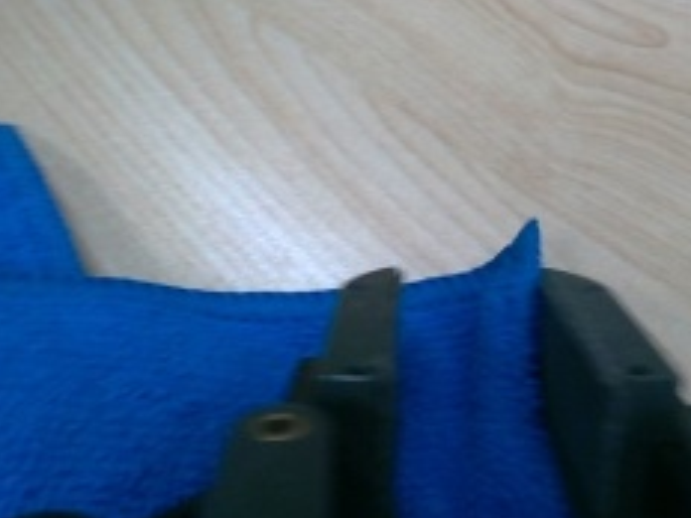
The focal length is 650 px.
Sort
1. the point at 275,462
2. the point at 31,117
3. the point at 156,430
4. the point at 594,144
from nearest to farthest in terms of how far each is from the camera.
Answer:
the point at 275,462
the point at 156,430
the point at 594,144
the point at 31,117

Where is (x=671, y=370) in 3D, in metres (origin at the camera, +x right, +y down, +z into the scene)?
(0.035, 0.012, 0.066)

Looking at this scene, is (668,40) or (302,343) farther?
(668,40)

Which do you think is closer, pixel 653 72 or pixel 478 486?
pixel 478 486

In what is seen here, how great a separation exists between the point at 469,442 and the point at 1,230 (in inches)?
3.07

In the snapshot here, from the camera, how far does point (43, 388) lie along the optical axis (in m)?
0.09

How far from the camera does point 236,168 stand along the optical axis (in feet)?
0.44

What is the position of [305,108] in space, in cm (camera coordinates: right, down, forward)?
(-0.8, -3.2, 14.0)

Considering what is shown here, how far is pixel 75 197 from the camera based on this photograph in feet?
0.45

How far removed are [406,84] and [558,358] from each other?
79 mm

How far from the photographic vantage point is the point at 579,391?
7.2cm

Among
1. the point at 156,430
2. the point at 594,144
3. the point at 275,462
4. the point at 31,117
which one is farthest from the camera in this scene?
the point at 31,117

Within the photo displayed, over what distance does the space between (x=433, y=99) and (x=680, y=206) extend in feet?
0.18

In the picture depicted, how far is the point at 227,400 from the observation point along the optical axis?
89mm

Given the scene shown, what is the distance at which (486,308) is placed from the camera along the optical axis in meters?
0.09

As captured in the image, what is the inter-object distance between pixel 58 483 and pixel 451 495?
4.9 centimetres

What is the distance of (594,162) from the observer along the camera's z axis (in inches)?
4.92

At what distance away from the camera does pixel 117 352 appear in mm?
91

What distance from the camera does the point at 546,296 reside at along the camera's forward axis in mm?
86

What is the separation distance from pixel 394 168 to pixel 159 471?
7.3cm

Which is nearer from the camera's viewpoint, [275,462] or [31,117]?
[275,462]

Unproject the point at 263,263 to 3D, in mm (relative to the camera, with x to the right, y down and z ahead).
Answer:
(-15, 1, 125)
